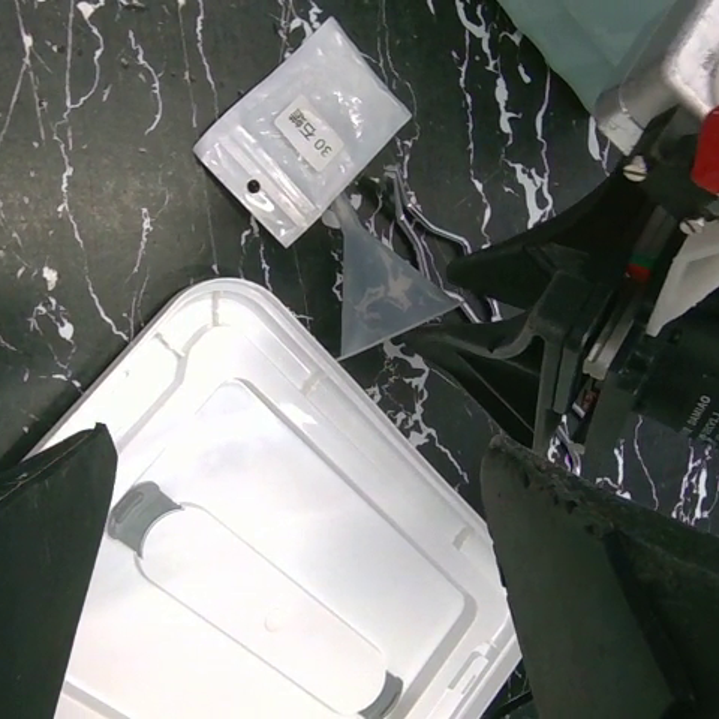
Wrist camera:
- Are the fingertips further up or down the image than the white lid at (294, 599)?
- The fingertips are further up in the image.
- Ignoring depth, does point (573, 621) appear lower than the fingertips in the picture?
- Yes.
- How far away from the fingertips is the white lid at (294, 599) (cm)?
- Around 20.0 centimetres to the white lid at (294, 599).
